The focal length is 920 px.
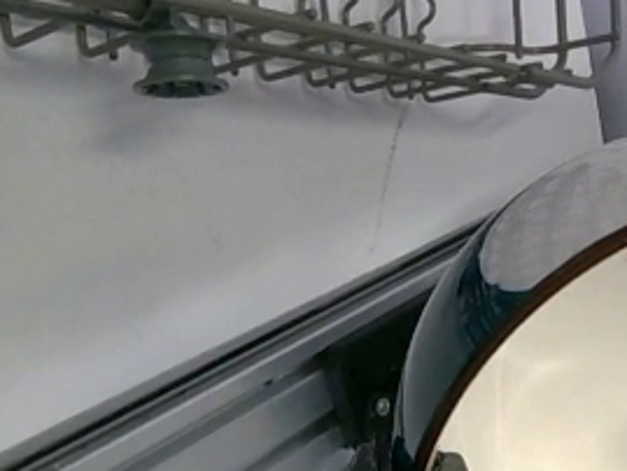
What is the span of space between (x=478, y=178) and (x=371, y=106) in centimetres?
9.9

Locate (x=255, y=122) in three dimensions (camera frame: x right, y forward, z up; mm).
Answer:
(-25, 430, 50)

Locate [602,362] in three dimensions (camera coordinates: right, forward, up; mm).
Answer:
(54, 164, -23)

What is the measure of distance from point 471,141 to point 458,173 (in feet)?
0.088

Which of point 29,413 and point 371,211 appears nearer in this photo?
point 29,413

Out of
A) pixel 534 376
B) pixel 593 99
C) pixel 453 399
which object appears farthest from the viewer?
pixel 593 99

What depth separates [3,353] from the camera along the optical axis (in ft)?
1.112

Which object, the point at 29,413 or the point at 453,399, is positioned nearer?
the point at 453,399

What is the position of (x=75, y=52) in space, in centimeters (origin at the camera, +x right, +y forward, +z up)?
(-8.7, 36.9, 6.7)

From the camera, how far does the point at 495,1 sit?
568 mm

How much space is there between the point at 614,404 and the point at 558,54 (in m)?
0.430

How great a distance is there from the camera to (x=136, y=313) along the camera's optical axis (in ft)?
1.238

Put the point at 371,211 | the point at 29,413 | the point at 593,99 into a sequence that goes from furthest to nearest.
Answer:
the point at 593,99 → the point at 371,211 → the point at 29,413

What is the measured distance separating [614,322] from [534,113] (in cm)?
46.1

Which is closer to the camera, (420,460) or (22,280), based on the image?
(420,460)

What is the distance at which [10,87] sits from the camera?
1.151ft

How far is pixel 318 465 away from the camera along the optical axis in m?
0.438

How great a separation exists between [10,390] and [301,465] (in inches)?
5.78

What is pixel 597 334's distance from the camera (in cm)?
16.2

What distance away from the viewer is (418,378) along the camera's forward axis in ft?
0.429

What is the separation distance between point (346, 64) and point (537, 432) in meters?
0.311

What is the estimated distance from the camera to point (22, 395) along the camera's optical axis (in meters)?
0.342

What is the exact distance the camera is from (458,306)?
0.417ft
